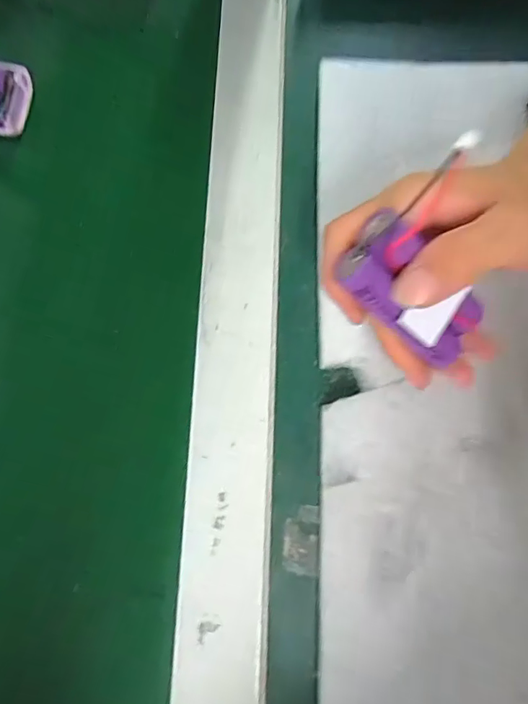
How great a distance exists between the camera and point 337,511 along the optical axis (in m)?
0.242

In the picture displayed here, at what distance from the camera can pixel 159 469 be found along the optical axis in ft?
2.065

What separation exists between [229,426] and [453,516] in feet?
0.374

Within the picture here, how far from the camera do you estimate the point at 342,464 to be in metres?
0.246

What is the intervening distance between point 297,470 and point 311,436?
18mm

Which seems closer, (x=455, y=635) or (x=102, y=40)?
(x=455, y=635)

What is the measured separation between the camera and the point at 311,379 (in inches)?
10.24

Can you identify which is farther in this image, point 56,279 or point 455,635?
point 56,279

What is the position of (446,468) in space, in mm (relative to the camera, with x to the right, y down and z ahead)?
(88, 53, 243)

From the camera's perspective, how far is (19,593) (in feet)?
1.771

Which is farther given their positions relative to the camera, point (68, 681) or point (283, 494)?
point (68, 681)

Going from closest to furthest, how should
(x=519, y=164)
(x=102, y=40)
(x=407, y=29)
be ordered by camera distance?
1. (x=519, y=164)
2. (x=407, y=29)
3. (x=102, y=40)

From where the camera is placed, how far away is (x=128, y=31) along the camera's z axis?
0.414 meters

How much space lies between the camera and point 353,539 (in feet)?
0.785

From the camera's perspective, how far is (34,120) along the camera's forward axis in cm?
49.0

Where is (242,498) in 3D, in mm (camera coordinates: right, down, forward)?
(-9, 68, 254)

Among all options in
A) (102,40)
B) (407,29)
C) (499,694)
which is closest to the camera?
(499,694)

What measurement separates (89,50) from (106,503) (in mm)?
484

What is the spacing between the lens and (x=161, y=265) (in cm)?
61.7

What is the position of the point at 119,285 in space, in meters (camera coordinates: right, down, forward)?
(-0.179, -0.088, 0.619)

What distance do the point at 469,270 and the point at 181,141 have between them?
1.404 feet

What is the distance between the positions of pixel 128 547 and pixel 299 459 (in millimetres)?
407

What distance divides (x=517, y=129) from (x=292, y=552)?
253 millimetres
